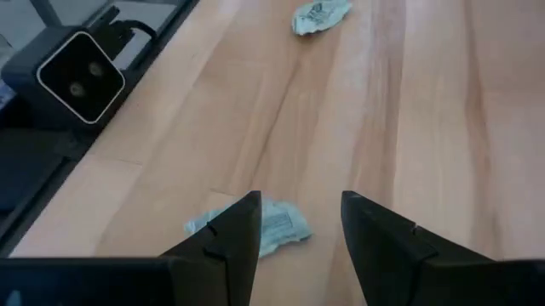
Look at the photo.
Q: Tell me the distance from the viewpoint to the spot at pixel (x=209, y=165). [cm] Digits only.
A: 16
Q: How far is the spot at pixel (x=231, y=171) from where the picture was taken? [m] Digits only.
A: 0.15
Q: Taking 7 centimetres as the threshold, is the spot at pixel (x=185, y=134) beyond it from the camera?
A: Yep
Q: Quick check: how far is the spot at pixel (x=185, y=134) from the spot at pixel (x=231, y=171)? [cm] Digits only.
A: 4
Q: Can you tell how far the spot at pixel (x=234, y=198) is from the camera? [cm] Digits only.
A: 14
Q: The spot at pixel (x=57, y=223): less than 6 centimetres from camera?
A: Nope
